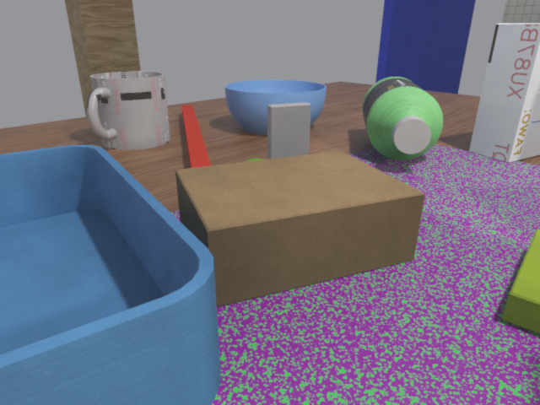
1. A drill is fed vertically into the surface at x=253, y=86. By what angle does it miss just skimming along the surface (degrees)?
Approximately 2°
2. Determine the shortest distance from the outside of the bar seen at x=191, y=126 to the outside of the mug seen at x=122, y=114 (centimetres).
Approximately 2 cm
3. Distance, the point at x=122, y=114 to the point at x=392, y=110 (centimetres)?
Approximately 27 cm
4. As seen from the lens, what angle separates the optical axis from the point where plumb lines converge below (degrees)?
Approximately 66°
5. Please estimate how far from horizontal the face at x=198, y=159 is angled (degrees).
Approximately 0°
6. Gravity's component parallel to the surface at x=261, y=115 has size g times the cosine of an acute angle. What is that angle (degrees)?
Approximately 17°
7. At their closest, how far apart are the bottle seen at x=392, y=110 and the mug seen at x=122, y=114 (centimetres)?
Approximately 22 cm
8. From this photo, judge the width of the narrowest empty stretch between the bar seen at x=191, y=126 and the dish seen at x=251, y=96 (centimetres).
Approximately 4 cm
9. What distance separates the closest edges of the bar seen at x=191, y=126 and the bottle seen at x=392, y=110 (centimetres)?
Approximately 15 cm
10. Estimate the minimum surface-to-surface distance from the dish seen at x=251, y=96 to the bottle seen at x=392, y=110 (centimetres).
Approximately 5 cm
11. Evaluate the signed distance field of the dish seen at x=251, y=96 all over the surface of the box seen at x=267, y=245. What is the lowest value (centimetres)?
Approximately 19 cm
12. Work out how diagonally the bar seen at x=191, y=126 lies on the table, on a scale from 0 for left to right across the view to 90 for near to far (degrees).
Approximately 77°
